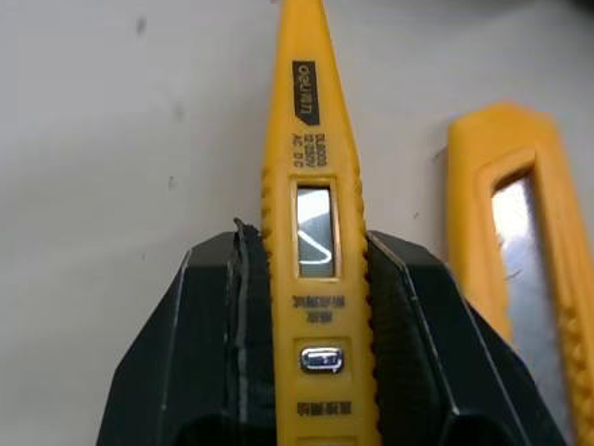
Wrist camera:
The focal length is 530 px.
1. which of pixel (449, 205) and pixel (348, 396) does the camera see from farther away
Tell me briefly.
Pixel (449, 205) is the farther one.
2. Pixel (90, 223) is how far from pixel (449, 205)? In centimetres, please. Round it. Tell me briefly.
7 cm or so.
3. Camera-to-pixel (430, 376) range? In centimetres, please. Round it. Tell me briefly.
Roughly 6 cm from the viewpoint.
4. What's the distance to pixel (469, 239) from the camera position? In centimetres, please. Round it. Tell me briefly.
Estimated at 10 cm.
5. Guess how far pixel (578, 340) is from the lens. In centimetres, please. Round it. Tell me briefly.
Roughly 9 cm.
